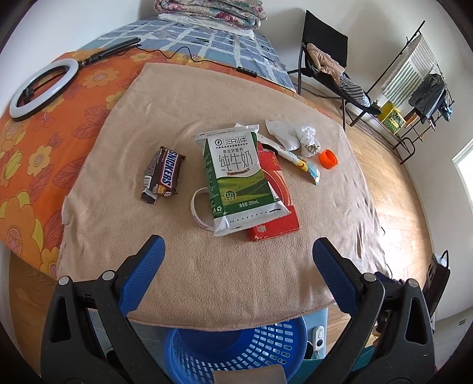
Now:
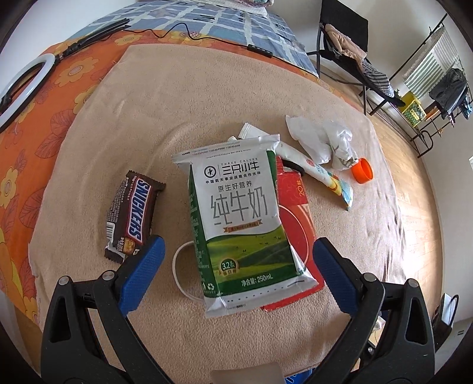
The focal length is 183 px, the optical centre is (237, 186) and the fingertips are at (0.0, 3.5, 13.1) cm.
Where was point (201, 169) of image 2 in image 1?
[213, 141]
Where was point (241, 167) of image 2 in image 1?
[236, 140]
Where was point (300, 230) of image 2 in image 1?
[276, 186]
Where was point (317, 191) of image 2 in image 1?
[289, 169]
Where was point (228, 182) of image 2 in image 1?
[228, 148]
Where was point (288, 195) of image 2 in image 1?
[266, 164]
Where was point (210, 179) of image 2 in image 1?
[218, 146]
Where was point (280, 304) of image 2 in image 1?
[266, 234]
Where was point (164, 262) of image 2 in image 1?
[185, 202]
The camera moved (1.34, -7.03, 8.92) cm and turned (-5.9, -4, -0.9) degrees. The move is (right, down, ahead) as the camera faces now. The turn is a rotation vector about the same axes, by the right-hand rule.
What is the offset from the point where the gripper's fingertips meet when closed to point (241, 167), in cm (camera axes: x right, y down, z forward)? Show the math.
Same point in image 1: (236, 140)
Lens distortion: small
Corrected for the turn = (236, 140) rotated by (5.9, 4, 0.9) degrees = (250, 119)
Shift in y = 119 - 167 = -48 px
Pixels from centre = 119 - 186 = -67 px
Depth = (focal length * move down - pixels from centre * move ahead) / shift = (183 * (-7.03) - (-67) * 8.92) / (-48) = (-1286.49 - (-597.64)) / (-48) = -688.85 / (-48) = 14.4 cm
Right of the camera = (x - centre x) * depth / focal length = (241 - 237) * 14.4 / 183 = 0.3 cm
Down from the camera = (y - centre y) * depth / focal length = (167 - 186) * 14.4 / 183 = -1.5 cm
From the fingertips = (right, down, depth) - fingertips = (0.3, -1.5, 14.4) - (0.0, 3.5, 13.1) = (0.3, -5.0, 1.3) cm
Between the fingers? no
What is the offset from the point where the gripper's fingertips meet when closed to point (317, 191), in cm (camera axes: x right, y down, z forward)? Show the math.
Same point in image 1: (289, 169)
Lens distortion: small
Corrected for the turn = (289, 169) rotated by (5.9, 4, 0.9) degrees = (304, 150)
Shift in y = 150 - 191 = -41 px
Pixels from centre = 150 - 186 = -36 px
Depth = (focal length * move down - pixels from centre * move ahead) / shift = (183 * (-7.03) - (-36) * 8.92) / (-41) = (-1286.49 - (-321.12)) / (-41) = -965.37 / (-41) = 23.5 cm
Right of the camera: about 11.1 cm
Down from the camera: about 0.7 cm
From the fingertips = (right, down, depth) - fingertips = (11.1, 0.7, 23.5) - (0.0, 3.5, 13.1) = (11.1, -2.8, 10.4) cm
Between the fingers? no
